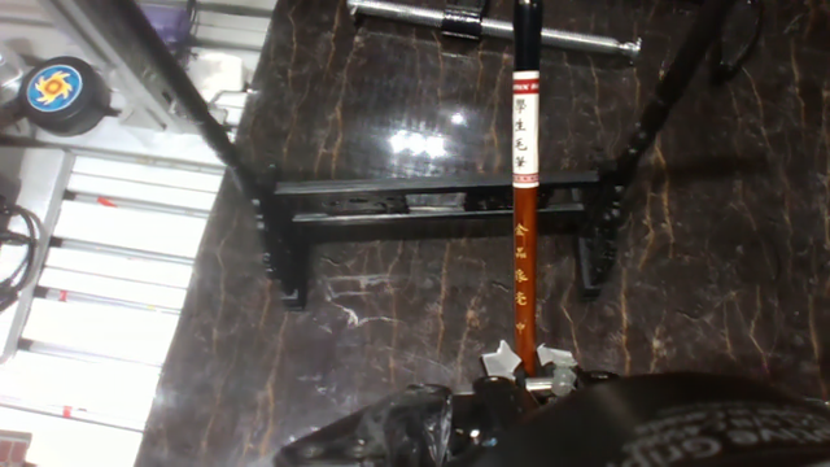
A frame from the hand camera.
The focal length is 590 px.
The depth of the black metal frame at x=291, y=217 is 0.433 m.
